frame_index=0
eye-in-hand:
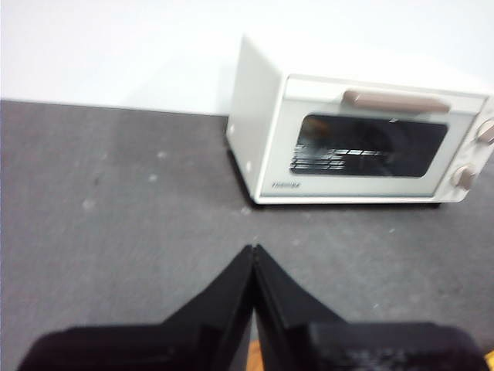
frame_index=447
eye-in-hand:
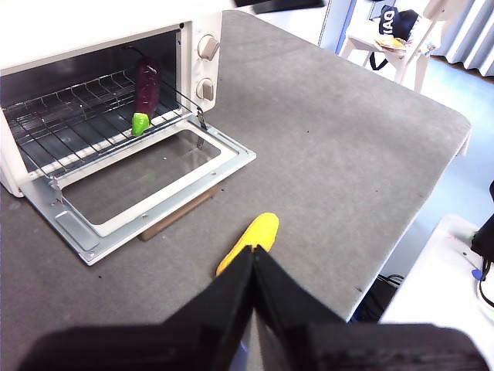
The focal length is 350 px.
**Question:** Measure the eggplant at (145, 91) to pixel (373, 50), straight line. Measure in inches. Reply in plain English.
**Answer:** I'd say 69.7 inches.

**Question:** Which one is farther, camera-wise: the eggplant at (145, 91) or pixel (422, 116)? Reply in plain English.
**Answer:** Pixel (422, 116), by depth.

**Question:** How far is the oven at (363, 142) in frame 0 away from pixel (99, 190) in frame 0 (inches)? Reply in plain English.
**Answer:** Just about 14.3 inches.

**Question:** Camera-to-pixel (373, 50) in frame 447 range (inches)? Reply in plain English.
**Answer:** It's roughly 77.7 inches from the lens.

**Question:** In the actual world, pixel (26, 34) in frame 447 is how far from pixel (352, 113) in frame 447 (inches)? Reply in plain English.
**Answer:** 24.2 inches or so.

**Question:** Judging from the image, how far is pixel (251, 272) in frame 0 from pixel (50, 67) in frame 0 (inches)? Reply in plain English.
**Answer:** Looks like 28.0 inches.

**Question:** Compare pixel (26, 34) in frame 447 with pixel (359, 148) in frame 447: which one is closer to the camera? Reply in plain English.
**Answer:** Pixel (26, 34) in frame 447 is closest.

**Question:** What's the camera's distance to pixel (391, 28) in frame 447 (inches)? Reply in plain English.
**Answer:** It's roughly 75.8 inches from the lens.

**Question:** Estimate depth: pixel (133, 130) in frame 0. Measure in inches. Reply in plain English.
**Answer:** 25.7 inches or so.

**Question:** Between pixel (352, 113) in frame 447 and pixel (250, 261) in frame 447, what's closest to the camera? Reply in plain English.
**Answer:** Pixel (250, 261) in frame 447 is closer.

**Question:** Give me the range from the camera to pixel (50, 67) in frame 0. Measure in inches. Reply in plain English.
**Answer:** 25.8 inches.

